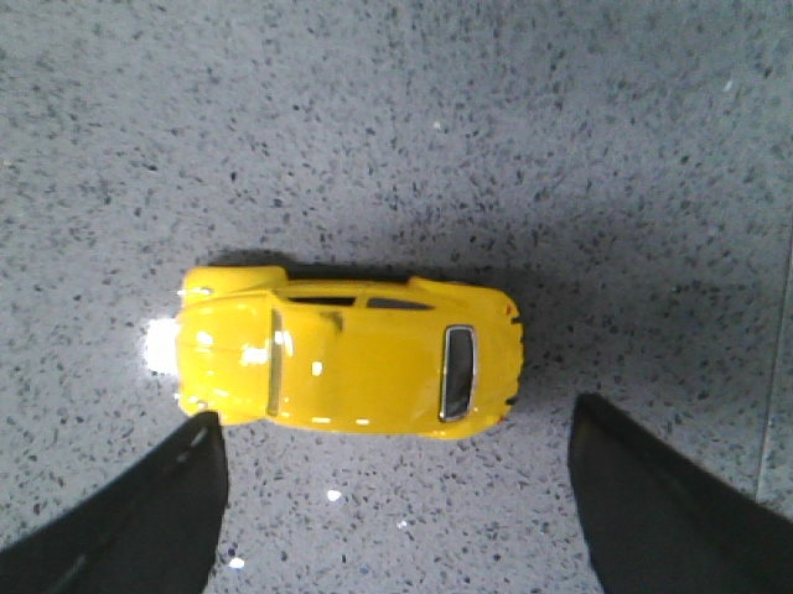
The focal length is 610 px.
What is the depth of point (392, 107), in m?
0.191
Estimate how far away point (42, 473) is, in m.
0.208
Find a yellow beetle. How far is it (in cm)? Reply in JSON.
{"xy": [419, 355], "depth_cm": 16.3}
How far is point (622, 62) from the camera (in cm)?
18.6
